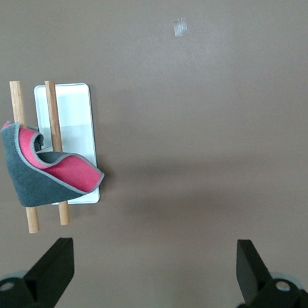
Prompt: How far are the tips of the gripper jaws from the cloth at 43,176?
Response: Approximately 29.9 cm

